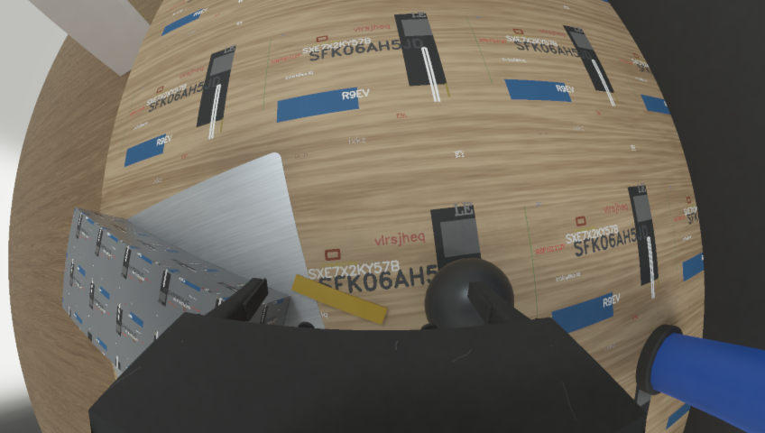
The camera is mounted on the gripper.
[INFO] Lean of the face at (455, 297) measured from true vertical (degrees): 54°
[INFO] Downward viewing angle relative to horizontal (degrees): 81°
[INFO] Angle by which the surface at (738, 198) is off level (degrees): 90°
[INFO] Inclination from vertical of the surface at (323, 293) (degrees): 90°
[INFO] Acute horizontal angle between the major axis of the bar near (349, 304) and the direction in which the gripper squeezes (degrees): 18°
